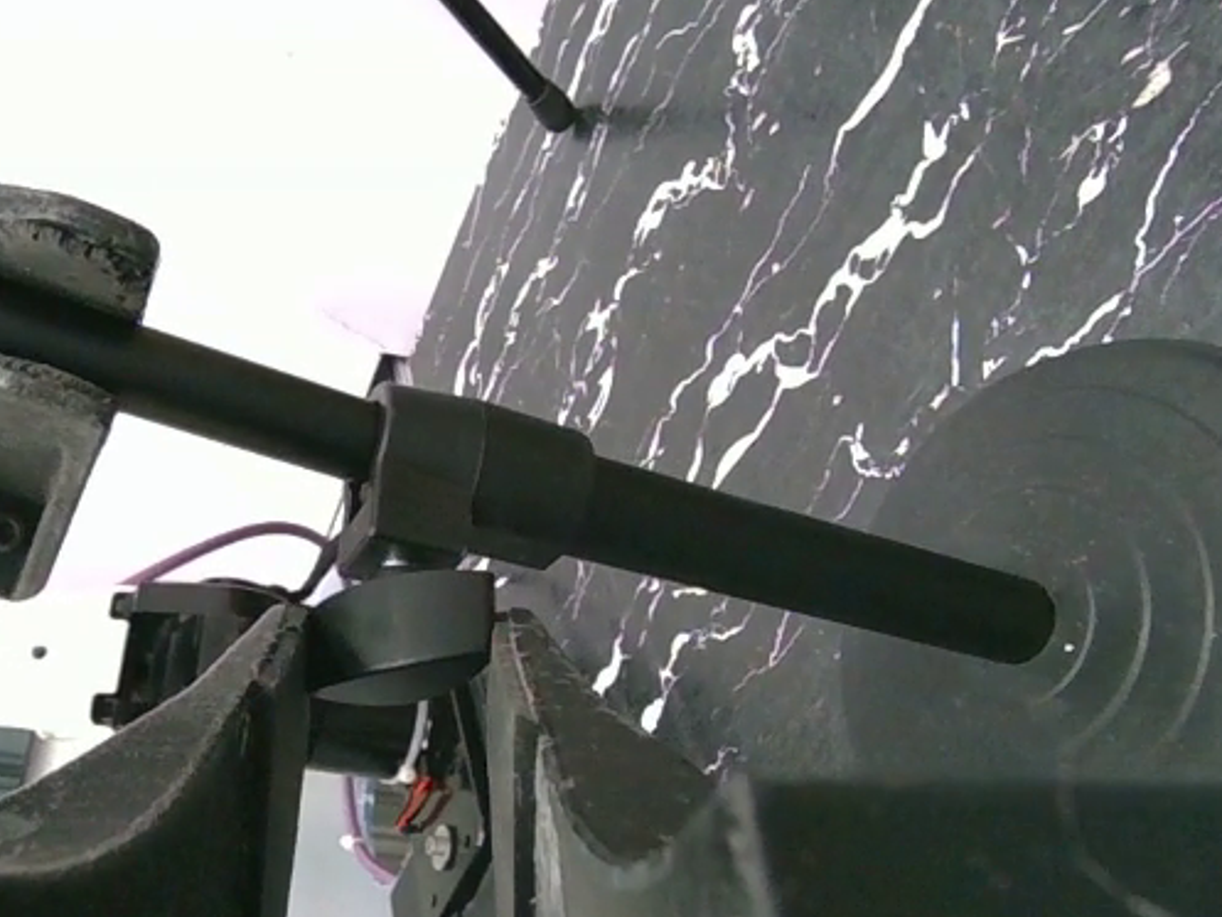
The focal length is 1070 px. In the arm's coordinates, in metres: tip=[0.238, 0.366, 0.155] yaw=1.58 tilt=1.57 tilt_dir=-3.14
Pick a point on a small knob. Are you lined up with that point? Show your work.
Small knob: pixel (399, 637)
Where the gripper would land if lowered straight down: (1115, 786)
Error right in the picture: about 0.011 m (measured parallel to the ground, though from here the point appears left of the landing spot)
Error up in the picture: about -0.009 m (measured parallel to the ground, though from here the point appears above the landing spot)
Picture right, in the arm's axes = (cos(yaw), sin(yaw)) = (cos(1.58), sin(1.58)) = (-0.009, 1.000)
Picture up, in the arm's axes = (-sin(yaw), cos(yaw)) = (-1.000, -0.009)
Move = error right * picture right + error up * picture up = 0.011 * (-0.009, 1.000) + (-0.009) * (-1.000, -0.009) = (0.009, 0.011) m
Goal = tip + move = (0.238, 0.366) + (0.009, 0.011) = (0.247, 0.377) m
Length of the move = sqrt(0.009^2 + 0.011^2) = 0.014 m
Lined up (within 0.02 m)? 0.014 < 0.02, so yes
